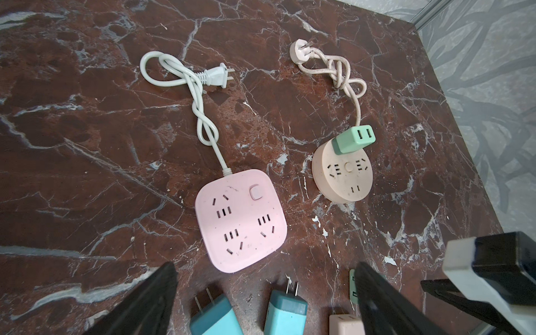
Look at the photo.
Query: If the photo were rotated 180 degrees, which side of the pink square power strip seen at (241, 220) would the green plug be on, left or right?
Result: left
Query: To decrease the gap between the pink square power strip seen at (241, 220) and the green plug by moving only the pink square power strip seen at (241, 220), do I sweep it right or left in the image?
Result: right
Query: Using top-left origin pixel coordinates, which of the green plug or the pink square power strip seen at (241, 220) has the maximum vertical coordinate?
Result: the pink square power strip
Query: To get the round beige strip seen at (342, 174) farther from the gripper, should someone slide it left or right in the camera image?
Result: right
